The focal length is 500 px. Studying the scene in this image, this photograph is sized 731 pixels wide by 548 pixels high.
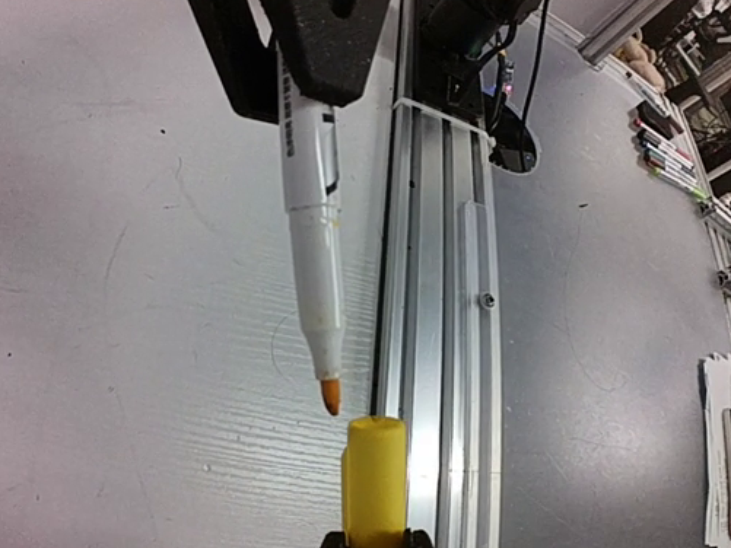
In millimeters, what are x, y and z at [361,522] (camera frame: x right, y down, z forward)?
(-1, 45, 82)

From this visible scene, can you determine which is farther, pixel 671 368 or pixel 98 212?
pixel 671 368

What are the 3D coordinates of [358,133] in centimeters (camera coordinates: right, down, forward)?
(-0.6, -11.2, 38.4)

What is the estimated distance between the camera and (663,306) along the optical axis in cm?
47.3

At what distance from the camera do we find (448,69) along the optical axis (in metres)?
0.443

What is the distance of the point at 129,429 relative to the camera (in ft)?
0.761

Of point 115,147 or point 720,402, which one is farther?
point 720,402

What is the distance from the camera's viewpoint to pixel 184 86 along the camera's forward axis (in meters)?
0.330

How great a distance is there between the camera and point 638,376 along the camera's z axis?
408mm

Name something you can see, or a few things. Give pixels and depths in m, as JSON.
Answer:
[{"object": "marker", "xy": [310, 203], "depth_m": 0.081}]

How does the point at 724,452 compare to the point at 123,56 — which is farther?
the point at 724,452

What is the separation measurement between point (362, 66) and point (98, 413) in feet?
0.750

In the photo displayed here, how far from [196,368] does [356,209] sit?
0.161 metres

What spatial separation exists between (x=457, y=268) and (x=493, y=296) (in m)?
0.033

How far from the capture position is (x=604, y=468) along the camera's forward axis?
347 millimetres

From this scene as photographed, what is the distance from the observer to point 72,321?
0.786 ft

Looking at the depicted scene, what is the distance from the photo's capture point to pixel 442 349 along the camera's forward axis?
0.324 m

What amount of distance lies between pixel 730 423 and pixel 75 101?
2.291 ft
